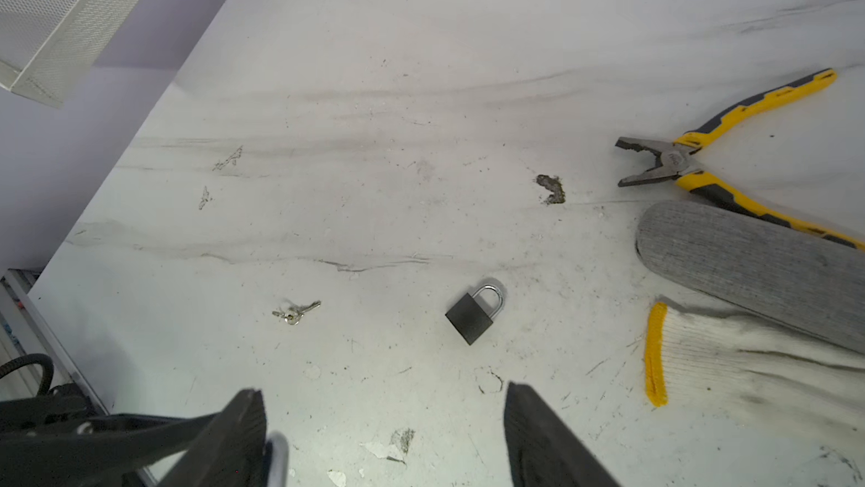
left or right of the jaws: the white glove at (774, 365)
right
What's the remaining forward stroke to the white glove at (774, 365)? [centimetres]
I'd say 11.3 cm.
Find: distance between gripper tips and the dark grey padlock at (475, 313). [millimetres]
Around 249 mm to the dark grey padlock at (475, 313).
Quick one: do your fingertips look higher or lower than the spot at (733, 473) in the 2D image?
The fingertips are higher in the 2D image.
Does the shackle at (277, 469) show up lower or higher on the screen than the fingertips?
The shackle at (277, 469) is lower in the photo.
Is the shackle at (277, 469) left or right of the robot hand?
I'd say left.
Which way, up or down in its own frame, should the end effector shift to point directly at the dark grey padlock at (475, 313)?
In the tool frame, the vertical direction toward the dark grey padlock at (475, 313) is down.
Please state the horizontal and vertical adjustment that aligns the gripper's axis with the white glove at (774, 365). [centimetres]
The alignment correction needed for the white glove at (774, 365) in the gripper's frame is 27.3 cm to the right and 12.6 cm down.
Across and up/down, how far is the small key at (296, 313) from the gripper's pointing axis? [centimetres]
Aligning the claw with the small key at (296, 313) in the tool frame takes 8.2 cm to the left and 18.9 cm down.
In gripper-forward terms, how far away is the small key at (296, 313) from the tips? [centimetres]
22.9 cm or so.
